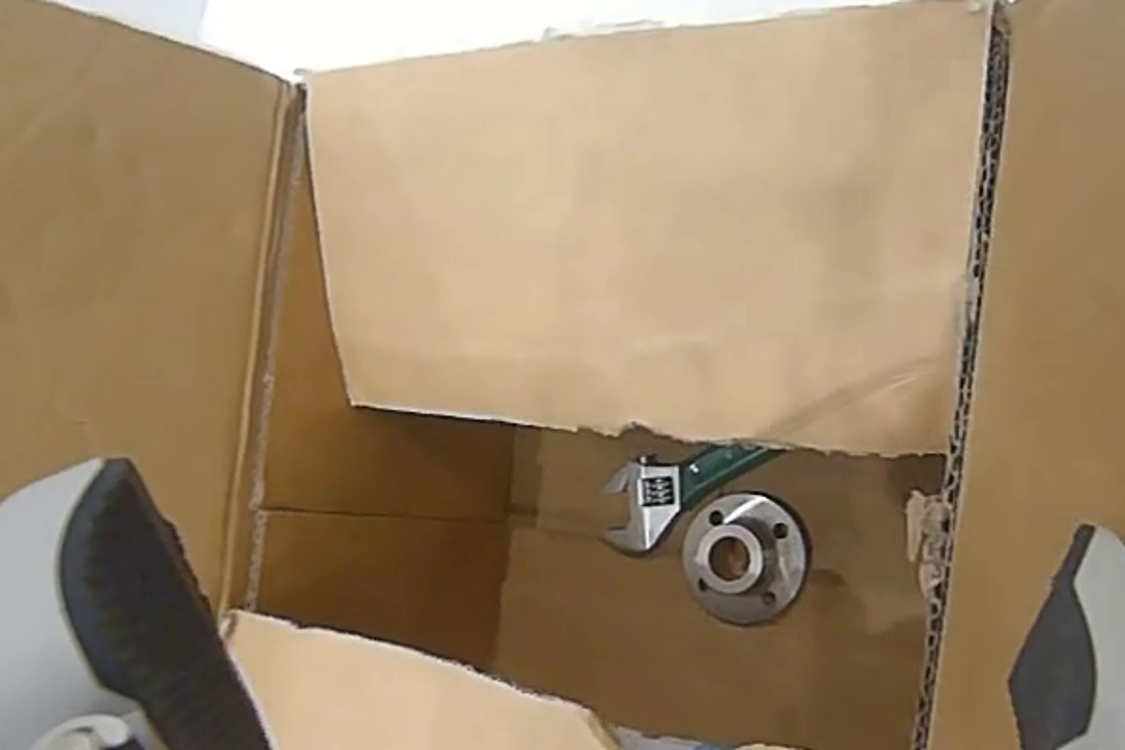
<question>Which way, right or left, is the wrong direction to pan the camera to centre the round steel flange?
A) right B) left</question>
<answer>B)</answer>
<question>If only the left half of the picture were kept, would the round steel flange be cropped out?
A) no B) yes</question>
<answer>B)</answer>
